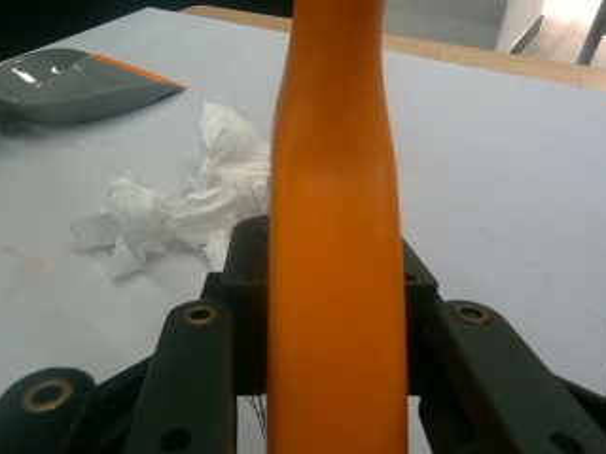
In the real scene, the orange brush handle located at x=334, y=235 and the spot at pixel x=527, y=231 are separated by 21 centimeters, point to point.
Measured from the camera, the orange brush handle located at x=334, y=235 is 7 centimeters away.
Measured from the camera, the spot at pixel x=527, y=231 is 24 centimeters away.
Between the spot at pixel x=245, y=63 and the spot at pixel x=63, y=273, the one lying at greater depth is the spot at pixel x=245, y=63.
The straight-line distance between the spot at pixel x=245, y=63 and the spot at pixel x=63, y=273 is 31 centimeters.
